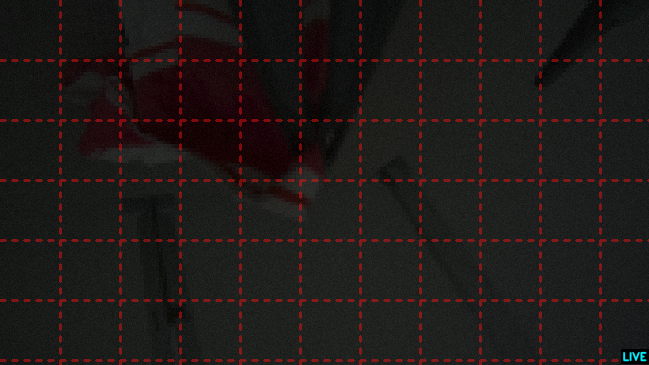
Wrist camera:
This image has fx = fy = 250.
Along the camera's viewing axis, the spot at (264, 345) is 56 cm out.
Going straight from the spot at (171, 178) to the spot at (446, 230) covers 108 cm.
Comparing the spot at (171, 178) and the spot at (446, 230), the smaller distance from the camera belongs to the spot at (171, 178).
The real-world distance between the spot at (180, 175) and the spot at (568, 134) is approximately 110 cm.
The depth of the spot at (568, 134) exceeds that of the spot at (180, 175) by 42 cm.
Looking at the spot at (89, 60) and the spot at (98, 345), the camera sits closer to the spot at (89, 60).
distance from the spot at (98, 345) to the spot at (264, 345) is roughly 31 cm
